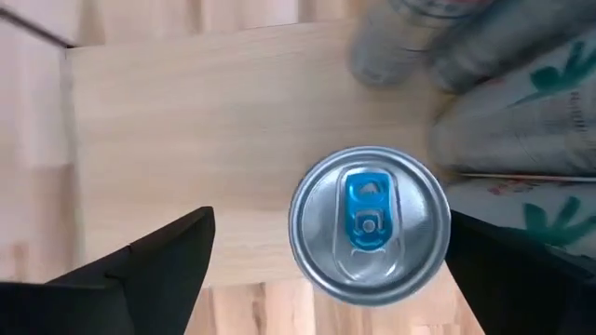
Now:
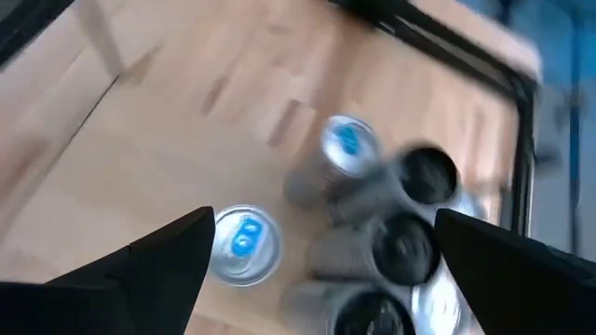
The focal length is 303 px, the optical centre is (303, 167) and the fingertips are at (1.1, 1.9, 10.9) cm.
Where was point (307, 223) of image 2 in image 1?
[408, 103]
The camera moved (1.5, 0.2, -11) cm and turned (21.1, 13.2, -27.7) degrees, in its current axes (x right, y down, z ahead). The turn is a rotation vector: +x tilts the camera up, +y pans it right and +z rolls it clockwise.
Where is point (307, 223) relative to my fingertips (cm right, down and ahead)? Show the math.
Match in image 1: (408, 103)
Lens distortion: small
Without the rotation = (408, 103) rotated by (-21.1, -13.2, 27.7) degrees = (328, 250)
Disparity in y = 250 - 223 = 27 px
Pixels from centre = 250 - 167 = 83 px
Depth = (focal length * move down - pixels from centre * move ahead) / disparity = (303 * 0.2 - 83 * (-11)) / 27 = (60.6 - (-913)) / 27 = 973.6 / 27 = 36.1 cm
Right of the camera = (x - centre x) * depth / focal length = (307 - 303) * 36.1 / 303 = 0.5 cm
Down from the camera = (y - centre y) * depth / focal length = (223 - 167) * 36.1 / 303 = 6.7 cm
Offset = (right, down, depth) - fingertips = (0.5, 6.7, 36.1) - (1.1, 1.9, 10.9) = (-0.6, 4.8, 25.2) cm
Between the fingers? no
